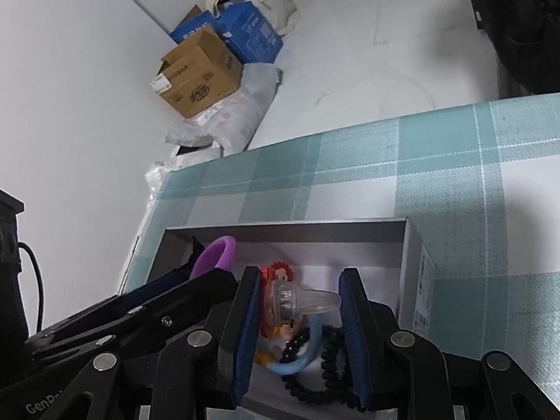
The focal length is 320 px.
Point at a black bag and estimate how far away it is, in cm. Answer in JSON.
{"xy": [535, 29], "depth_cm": 24.1}
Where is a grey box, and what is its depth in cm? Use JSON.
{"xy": [391, 260], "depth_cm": 17.4}
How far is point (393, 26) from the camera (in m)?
1.032
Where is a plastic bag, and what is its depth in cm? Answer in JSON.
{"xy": [229, 123], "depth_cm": 102.1}
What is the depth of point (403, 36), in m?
0.974
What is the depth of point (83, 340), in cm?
9.5
